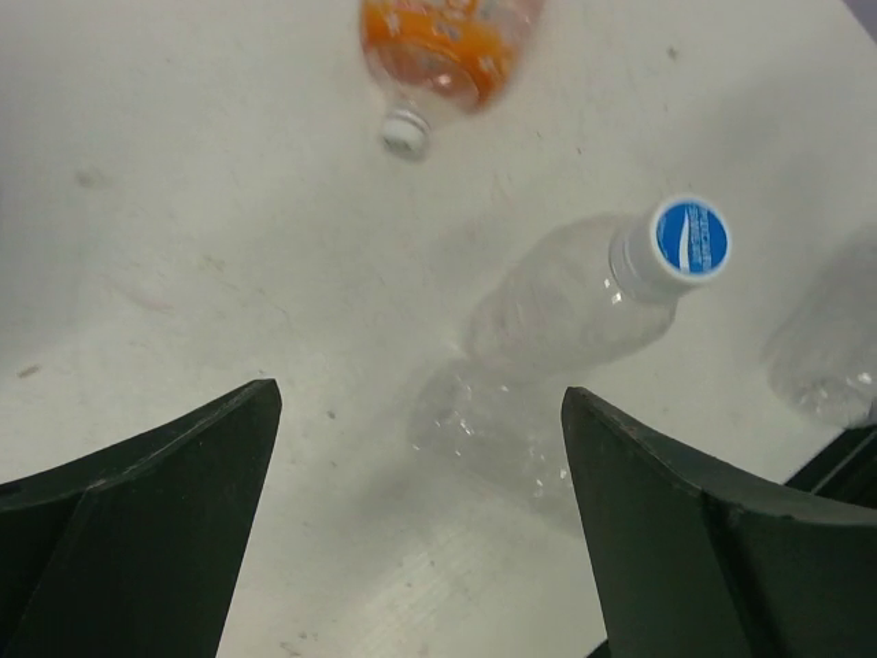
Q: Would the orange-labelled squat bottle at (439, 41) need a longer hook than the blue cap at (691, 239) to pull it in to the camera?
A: yes
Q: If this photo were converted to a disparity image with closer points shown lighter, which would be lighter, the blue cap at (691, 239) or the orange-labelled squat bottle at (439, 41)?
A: the blue cap
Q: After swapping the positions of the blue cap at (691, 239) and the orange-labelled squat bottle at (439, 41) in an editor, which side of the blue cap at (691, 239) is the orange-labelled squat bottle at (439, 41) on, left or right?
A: right
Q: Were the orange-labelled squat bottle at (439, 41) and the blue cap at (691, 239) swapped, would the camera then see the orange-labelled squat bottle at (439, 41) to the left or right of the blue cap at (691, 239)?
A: right
